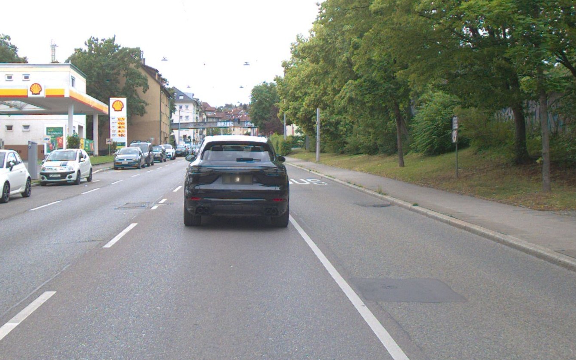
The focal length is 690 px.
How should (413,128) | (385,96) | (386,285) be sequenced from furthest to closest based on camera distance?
(413,128) > (385,96) > (386,285)

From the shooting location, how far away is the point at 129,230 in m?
12.2

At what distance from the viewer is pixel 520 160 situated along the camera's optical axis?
77.6 feet

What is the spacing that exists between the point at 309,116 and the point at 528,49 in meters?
41.2

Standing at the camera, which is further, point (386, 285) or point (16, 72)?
point (16, 72)

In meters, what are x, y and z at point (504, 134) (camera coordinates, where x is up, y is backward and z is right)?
(1.75, -28.05, 8.62)

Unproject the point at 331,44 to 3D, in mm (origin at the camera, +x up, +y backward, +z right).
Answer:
(7977, -42467, 2669)

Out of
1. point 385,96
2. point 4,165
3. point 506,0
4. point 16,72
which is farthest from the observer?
point 16,72

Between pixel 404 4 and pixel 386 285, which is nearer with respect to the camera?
pixel 386 285

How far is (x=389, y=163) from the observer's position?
116ft

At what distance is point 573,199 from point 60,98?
1836 inches

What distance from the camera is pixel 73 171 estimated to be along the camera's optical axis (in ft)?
92.7

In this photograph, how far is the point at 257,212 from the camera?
12.0 metres

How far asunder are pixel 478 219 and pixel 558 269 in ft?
14.6

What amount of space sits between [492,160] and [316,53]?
1913cm

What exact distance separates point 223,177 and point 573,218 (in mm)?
6556

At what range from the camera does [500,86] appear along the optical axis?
23255mm

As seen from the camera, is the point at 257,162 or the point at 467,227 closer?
the point at 257,162

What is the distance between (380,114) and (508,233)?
2862cm

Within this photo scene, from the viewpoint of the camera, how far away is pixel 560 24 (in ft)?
60.3

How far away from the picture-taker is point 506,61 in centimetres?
1922

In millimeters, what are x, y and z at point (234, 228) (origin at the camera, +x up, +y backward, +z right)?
(-843, -12619, -977)

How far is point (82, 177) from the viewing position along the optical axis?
29.1m
